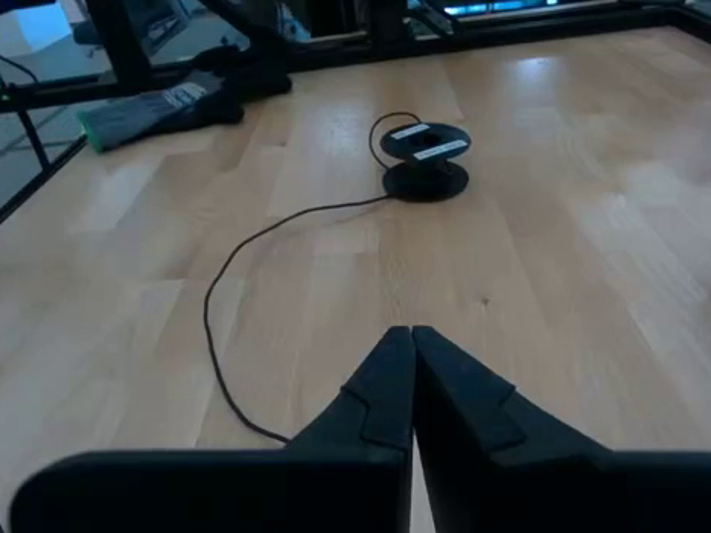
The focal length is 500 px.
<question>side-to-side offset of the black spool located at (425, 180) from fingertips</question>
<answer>right: 3.4 cm</answer>
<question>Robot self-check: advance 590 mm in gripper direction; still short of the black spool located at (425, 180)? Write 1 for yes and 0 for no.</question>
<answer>0</answer>
